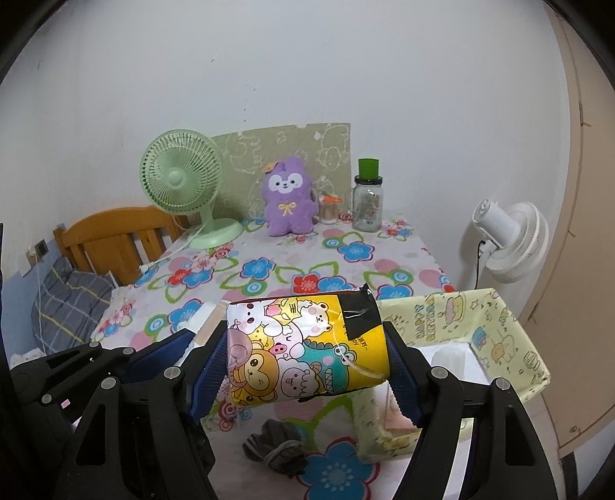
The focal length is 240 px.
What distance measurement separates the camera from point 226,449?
7.56 inches

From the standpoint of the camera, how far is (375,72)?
0.49 m

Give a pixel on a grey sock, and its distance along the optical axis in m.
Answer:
(277, 448), 0.170 m

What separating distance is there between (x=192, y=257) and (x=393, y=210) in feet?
2.01

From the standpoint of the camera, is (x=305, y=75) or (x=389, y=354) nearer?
(x=389, y=354)

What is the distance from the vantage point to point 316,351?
0.316 feet

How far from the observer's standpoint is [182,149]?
427 millimetres

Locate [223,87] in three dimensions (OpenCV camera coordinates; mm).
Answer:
(-241, -516, 520)

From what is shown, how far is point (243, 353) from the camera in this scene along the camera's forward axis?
98 mm

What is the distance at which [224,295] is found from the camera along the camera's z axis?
0.43 meters

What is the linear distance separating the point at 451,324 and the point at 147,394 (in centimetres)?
31.1

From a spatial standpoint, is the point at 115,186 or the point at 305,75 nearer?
the point at 305,75

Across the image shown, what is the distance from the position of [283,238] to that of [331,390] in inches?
21.22

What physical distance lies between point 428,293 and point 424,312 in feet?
0.54

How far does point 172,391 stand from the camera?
0.201 feet

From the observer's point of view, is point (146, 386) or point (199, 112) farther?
point (199, 112)

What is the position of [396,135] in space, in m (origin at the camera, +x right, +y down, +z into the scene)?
(0.267, -0.376, 0.588)

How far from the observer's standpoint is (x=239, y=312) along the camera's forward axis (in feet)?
0.36

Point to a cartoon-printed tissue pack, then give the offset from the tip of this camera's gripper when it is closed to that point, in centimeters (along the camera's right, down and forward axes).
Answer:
(304, 350), offset (-0.2, 0.1, -3.2)

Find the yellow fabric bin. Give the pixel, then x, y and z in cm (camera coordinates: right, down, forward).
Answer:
[496, 335], at (23.2, 8.7, 20.9)
